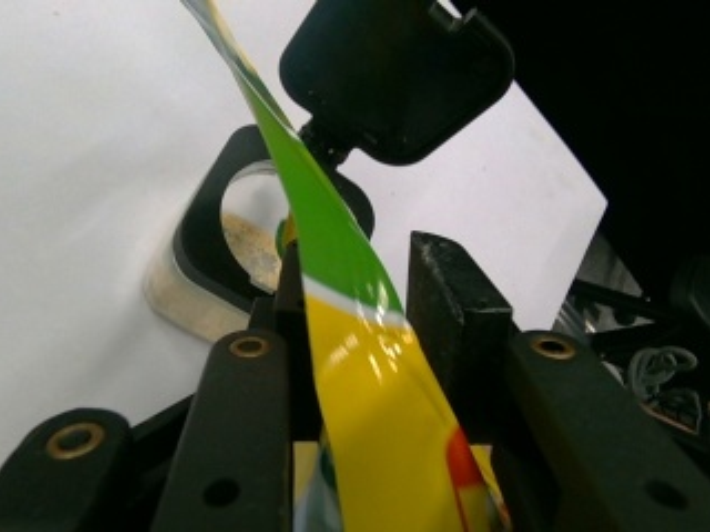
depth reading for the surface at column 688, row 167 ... 42.1 in
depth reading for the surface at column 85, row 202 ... 9.0 in
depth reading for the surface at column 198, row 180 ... 10.4 in
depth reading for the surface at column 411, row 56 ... 6.9 in
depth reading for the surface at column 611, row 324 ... 59.5 in
